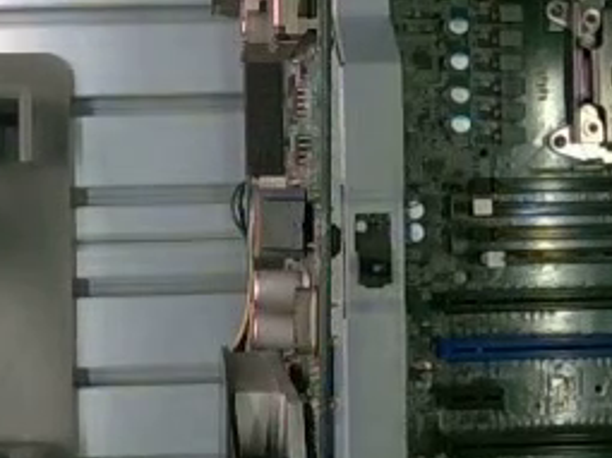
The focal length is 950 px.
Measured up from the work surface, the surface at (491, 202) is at 3cm.
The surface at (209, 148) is 0cm above the work surface.
